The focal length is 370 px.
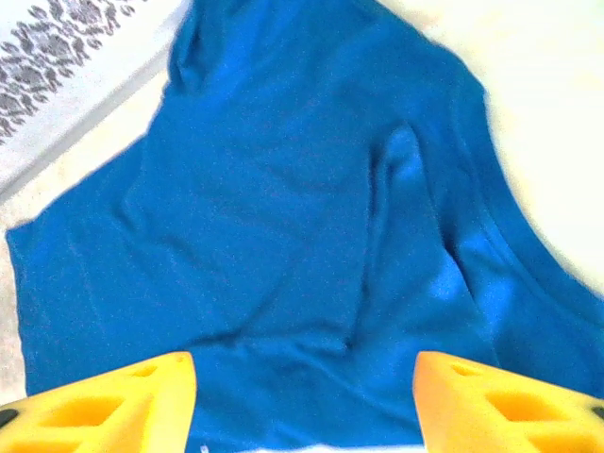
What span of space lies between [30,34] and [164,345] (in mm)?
348

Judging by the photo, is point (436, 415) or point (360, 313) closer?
point (436, 415)

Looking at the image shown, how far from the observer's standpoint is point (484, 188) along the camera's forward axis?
0.758ft

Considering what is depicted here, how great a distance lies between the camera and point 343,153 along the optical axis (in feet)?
0.937

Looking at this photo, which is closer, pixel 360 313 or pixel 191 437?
pixel 360 313

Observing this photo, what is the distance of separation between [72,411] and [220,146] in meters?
0.305

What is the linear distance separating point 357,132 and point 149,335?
0.288 m

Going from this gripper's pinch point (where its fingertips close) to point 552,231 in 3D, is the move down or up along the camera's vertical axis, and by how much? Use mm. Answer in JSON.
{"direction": "up", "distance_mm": 35}

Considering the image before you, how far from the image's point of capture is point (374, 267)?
0.266 m

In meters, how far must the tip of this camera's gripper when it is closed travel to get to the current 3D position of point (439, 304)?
0.169

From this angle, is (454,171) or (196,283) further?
(196,283)

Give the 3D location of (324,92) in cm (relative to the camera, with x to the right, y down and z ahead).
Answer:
(1.7, -11.0, 29.5)

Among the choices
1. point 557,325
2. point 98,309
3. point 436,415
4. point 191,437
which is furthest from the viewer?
point 98,309

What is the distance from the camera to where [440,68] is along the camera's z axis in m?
0.246

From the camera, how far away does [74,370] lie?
0.452 meters

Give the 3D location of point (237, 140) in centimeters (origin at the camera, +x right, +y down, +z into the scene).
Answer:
(-5.9, -8.3, 34.0)

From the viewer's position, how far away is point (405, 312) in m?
0.249

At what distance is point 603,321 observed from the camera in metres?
0.197

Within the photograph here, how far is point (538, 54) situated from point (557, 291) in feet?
0.478

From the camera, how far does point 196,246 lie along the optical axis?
35.5 cm

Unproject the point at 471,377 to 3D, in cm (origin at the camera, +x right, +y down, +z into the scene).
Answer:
(3.5, 3.0, 7.6)

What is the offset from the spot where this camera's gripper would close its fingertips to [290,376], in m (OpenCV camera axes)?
(-0.010, 0.081, 0.202)

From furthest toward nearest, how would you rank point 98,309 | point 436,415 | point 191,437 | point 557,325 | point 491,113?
point 98,309 > point 191,437 > point 491,113 > point 557,325 > point 436,415

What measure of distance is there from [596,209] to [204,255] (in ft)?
0.976

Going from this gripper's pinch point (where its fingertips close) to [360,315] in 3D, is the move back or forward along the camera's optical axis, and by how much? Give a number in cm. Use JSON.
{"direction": "forward", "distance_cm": 17.5}

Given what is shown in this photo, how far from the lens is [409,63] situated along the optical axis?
0.849ft

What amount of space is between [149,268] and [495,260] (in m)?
0.322
